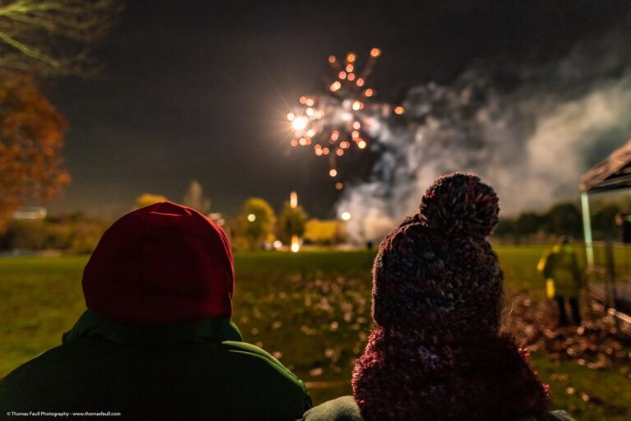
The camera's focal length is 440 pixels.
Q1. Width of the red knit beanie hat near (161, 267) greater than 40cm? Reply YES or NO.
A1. NO

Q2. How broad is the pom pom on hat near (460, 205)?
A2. 10.2cm

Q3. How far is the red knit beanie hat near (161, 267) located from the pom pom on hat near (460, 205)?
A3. 43.7cm

